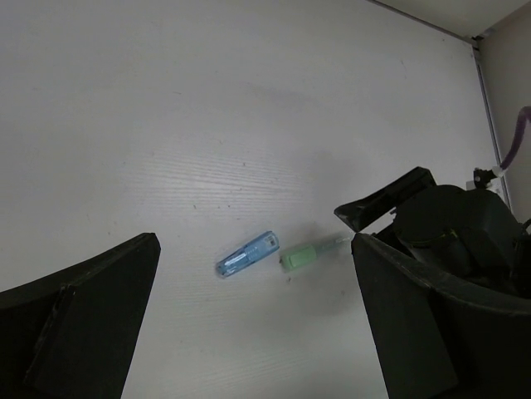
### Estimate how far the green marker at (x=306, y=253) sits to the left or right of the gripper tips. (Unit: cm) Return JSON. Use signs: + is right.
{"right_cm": 5.8}

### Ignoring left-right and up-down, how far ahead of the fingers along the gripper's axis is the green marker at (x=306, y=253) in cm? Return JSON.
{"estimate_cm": 13.9}

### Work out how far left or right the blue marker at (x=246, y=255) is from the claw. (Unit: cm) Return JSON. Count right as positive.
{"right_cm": -1.9}

